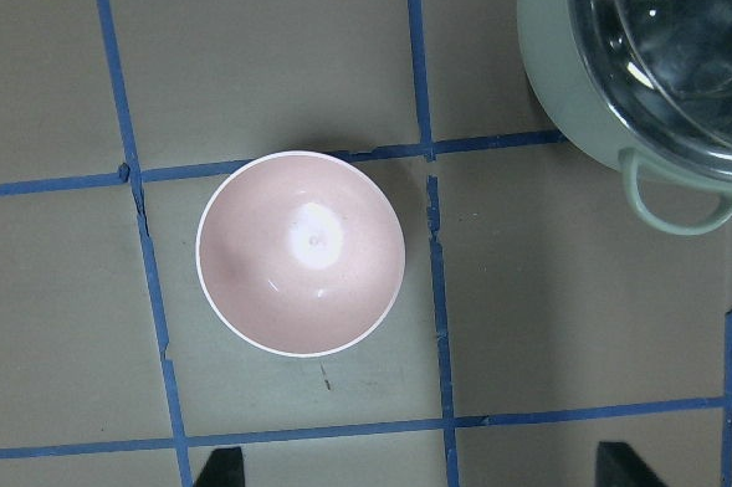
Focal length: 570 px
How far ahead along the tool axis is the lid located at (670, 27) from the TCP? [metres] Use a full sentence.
The gripper's remaining advance to be level with the lid located at (670, 27) is 0.252 m.
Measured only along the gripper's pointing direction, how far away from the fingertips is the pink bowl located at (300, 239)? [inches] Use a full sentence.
The approach-axis offset between the TCP and the pink bowl located at (300, 239) is 12.3 in.
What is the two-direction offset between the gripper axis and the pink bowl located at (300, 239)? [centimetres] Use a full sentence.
To line the gripper up with the pink bowl located at (300, 239) in its own frame, it should move 7.0 cm left and 3.7 cm up.
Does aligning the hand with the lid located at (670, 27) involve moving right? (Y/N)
Y.
